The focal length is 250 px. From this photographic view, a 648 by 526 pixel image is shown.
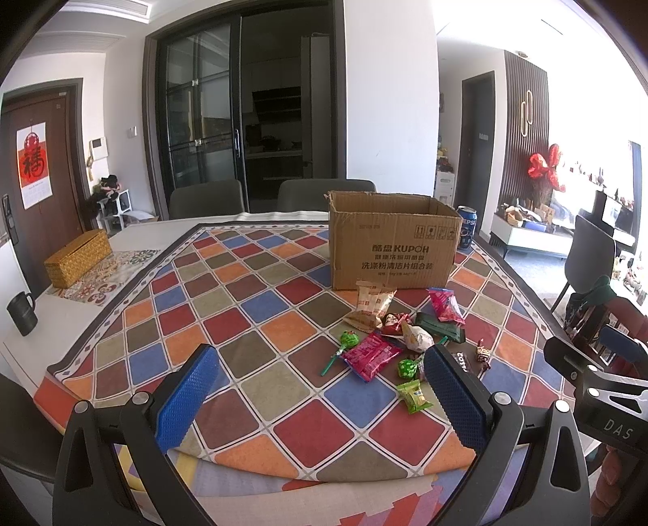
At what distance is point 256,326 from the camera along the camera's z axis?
1.253 ft

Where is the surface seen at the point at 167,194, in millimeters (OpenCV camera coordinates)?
(-1287, -679, 1725)

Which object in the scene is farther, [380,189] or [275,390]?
[380,189]

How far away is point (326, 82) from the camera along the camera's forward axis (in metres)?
1.289

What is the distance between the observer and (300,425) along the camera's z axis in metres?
0.240

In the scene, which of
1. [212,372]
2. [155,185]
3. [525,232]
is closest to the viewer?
[212,372]

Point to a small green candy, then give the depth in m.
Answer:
[413,397], 0.250 m

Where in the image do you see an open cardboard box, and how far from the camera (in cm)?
(393, 247), 40.4 cm

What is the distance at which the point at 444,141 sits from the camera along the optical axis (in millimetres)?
3280

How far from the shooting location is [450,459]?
0.182 meters

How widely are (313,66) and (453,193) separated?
288.6cm

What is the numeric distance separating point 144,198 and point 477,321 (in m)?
2.304

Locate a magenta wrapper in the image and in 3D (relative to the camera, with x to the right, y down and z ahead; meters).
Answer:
[371, 354], at (0.065, 0.103, 0.309)

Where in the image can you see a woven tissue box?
[77, 257]

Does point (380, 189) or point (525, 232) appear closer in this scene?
point (380, 189)

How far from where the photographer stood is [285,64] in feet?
8.403

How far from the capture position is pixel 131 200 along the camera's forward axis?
5.390 ft

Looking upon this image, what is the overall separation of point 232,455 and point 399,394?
0.682ft

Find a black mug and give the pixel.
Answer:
(22, 314)

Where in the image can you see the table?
[222, 270]

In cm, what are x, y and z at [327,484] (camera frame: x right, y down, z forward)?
(0.7, 20.4, 18.0)

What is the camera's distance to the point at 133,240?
74.7cm

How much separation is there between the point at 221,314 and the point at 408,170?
1.480 m
